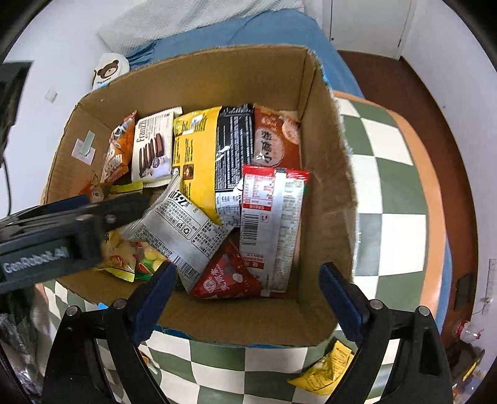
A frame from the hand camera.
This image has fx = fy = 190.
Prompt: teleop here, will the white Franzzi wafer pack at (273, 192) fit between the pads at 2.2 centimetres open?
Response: Nope

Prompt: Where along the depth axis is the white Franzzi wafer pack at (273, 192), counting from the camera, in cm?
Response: Close to 17.0 centimetres.

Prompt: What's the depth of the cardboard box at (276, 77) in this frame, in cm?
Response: Approximately 17.3 centimetres.

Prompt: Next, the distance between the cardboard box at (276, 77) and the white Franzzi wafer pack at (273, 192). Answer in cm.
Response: My estimate is 12.9 centimetres.

